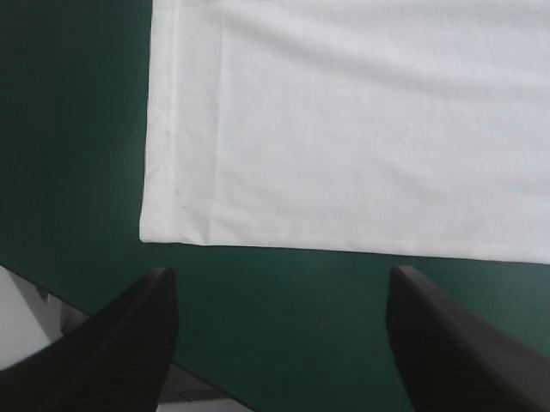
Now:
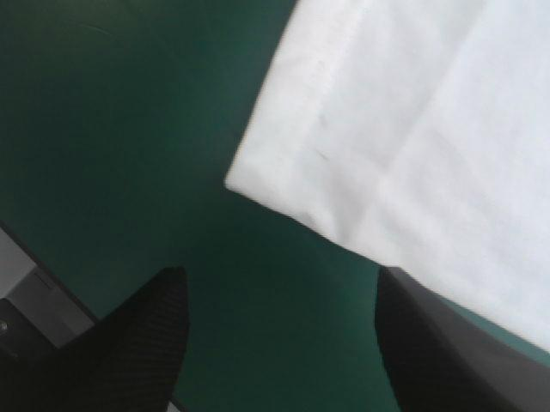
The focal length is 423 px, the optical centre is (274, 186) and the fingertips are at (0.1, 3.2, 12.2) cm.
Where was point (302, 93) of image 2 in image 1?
[162, 183]
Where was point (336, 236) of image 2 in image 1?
[203, 241]
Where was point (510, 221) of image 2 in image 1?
[276, 193]
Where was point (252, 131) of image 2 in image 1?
[144, 211]
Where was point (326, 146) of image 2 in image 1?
[183, 202]
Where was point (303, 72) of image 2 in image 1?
[159, 175]
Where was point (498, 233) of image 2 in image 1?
[274, 202]
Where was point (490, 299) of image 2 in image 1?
[284, 236]
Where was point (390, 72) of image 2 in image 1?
[195, 155]
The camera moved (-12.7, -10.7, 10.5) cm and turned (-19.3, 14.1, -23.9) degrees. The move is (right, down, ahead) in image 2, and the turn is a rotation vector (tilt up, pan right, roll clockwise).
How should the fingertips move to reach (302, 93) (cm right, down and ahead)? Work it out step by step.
Match in image 1: (162, 183)
Lens distortion: small
Corrected for the turn = (162, 183) rotated by (19.3, -14.1, 23.9) degrees = (73, -51)
Parallax in x = 73 − 302 = -229 px
Pixels from centre = 73 − 274 = -201 px
Depth = (focal length × move right − pixels from centre × move ahead) / parallax = (423 × (-12.7) − (-201) × 10.5) / (-229) = (-5372.1 − (-2110.5)) / (-229) = -3261.6 / (-229) = 14.2 cm
Right of the camera = (x − centre x) × depth / focal length = (302 − 274) × 14.2 / 423 = 0.9 cm
Down from the camera = (y − centre y) × depth / focal length = (93 − 186) × 14.2 / 423 = -3.1 cm
From the fingertips = (right, down, depth) − fingertips = (0.9, -3.1, 14.2) − (0.1, 3.2, 12.2) = (0.8, -6.3, 2.0) cm
If I closed now, would that point be between the fingertips? no
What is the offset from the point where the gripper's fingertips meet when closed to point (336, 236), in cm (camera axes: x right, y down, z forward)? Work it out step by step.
Match in image 1: (203, 241)
Lens distortion: small
Corrected for the turn = (203, 241) rotated by (19.3, -14.1, 23.9) degrees = (101, 38)
Parallax in x = 101 − 336 = -235 px
Pixels from centre = 101 − 274 = -173 px
Depth = (focal length × move right − pixels from centre × move ahead) / parallax = (423 × (-12.7) − (-173) × 10.5) / (-235) = (-5372.1 − (-1816.5)) / (-235) = -3555.6 / (-235) = 15.1 cm
Right of the camera = (x − centre x) × depth / focal length = (336 − 274) × 15.1 / 423 = 2.2 cm
Down from the camera = (y − centre y) × depth / focal length = (236 − 186) × 15.1 / 423 = 1.8 cm
From the fingertips = (right, down, depth) − fingertips = (2.2, 1.8, 15.1) − (0.1, 3.2, 12.2) = (2.1, -1.4, 2.9) cm
If I closed now, would that point be between the fingertips? no
